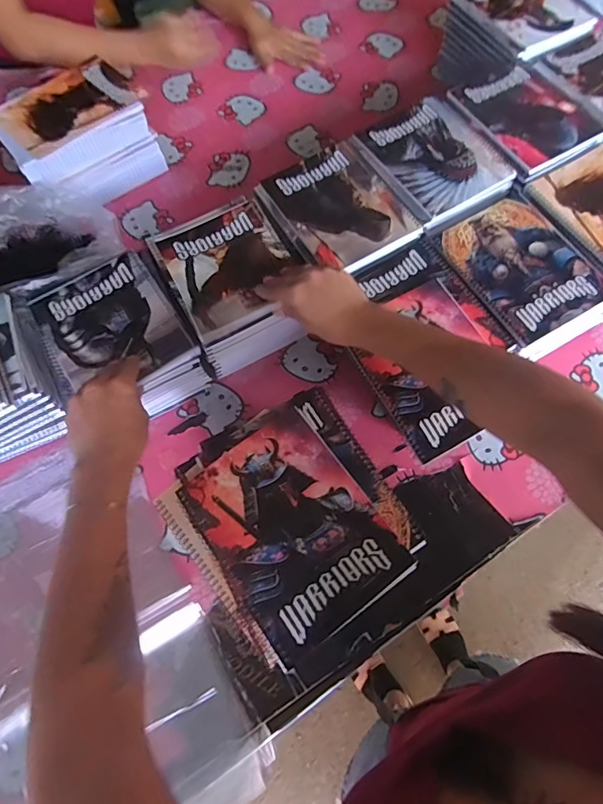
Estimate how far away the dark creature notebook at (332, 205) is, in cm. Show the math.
Opposite edges: (304, 161), (376, 250)
True size ≈ 15.7 cm
Apparent size = √((376 − 304)² + (250 − 161)²) = 114 px
Focal length ≈ 470 px
Depth = focal length × true size / apparent size = 470 × 15.7 / 114 = 64.7 cm
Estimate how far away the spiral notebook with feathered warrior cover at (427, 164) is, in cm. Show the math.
Opposite edges: (359, 136), (515, 174)
True size ≈ 22.7 cm
Apparent size = √((515 − 359)² + (174 − 136)²) = 161 px
Depth = focal length × true size / apparent size = 470 × 22.7 / 161 = 66.3 cm
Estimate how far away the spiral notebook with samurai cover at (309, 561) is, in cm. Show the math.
Opposite edges: (228, 436), (374, 602)
True size ≈ 20.9 cm
Apparent size = √((374 − 228)² + (602 − 436)²) = 221 px
Depth = focal length × true size / apparent size = 470 × 20.9 / 221 = 44.4 cm
